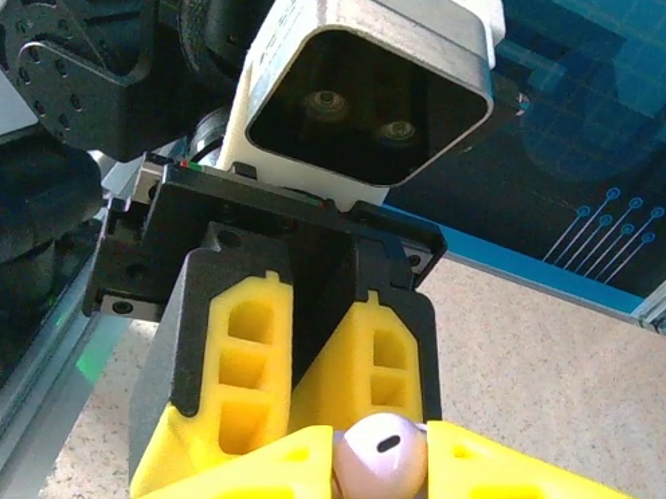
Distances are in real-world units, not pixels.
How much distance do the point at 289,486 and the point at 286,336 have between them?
0.167 ft

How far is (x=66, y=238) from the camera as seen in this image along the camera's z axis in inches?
17.75

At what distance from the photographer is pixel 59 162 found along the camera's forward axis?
12.91 inches

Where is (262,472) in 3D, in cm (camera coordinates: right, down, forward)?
(-1.0, 3.1, 7.3)

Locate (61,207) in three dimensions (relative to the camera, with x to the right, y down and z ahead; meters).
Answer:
(-0.163, -0.025, 0.328)

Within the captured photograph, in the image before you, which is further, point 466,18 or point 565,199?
point 565,199

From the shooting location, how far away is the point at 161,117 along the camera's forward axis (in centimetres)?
22.9

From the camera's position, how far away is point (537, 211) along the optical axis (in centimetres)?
69.9

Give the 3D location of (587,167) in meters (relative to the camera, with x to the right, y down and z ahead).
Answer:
(0.325, -0.106, 0.649)

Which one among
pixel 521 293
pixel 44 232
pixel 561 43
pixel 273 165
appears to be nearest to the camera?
pixel 273 165

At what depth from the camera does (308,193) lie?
15.9 cm

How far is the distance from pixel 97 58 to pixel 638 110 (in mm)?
600

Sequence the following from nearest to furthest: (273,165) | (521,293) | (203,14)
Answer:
(273,165) < (203,14) < (521,293)

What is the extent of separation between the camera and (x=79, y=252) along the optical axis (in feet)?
1.483

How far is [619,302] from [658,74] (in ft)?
1.166

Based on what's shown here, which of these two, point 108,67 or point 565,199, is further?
point 565,199

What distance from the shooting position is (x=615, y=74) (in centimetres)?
57.3

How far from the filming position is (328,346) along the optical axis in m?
0.141

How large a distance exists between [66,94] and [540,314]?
0.573 m

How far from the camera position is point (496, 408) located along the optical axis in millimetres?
499

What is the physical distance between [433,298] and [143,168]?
0.483 m

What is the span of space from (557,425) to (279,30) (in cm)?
51.9

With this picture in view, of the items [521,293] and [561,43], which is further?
[521,293]
